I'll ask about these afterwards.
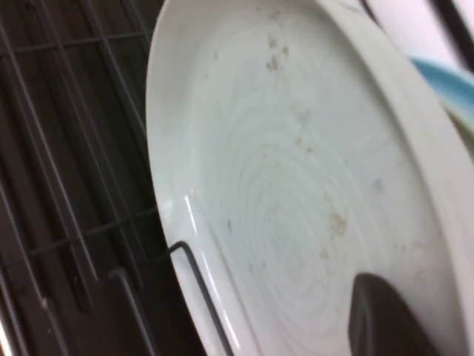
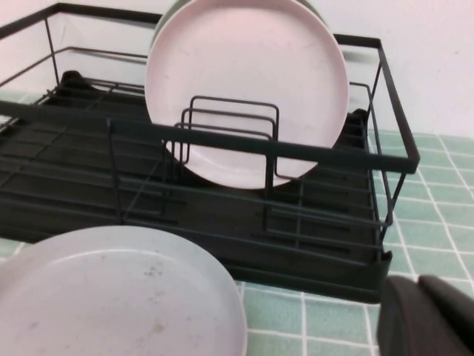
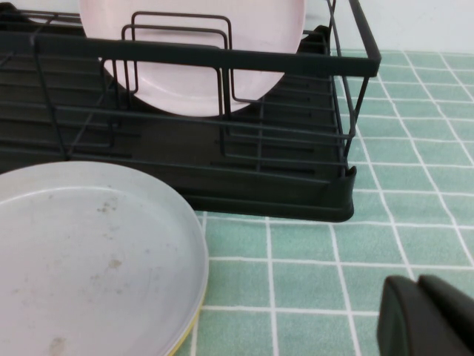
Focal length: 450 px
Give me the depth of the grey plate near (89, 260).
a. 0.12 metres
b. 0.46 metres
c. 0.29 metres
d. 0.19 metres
c. 0.29 metres
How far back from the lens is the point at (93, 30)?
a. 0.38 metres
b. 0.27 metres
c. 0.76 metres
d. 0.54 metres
a. 0.38 metres
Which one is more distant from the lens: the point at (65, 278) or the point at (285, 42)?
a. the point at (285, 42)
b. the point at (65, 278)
a. the point at (285, 42)
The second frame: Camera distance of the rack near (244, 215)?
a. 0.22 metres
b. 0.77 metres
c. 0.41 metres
c. 0.41 metres
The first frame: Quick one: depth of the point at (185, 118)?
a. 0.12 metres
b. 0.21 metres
b. 0.21 metres
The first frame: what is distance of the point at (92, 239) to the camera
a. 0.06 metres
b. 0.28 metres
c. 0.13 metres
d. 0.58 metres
b. 0.28 metres
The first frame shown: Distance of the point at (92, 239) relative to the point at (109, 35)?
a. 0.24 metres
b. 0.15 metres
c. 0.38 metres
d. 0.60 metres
b. 0.15 metres
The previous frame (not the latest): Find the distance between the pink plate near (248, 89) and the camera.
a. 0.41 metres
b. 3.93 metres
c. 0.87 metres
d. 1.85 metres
a. 0.41 metres
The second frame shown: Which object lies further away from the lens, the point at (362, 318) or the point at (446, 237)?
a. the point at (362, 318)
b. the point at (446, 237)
b. the point at (446, 237)
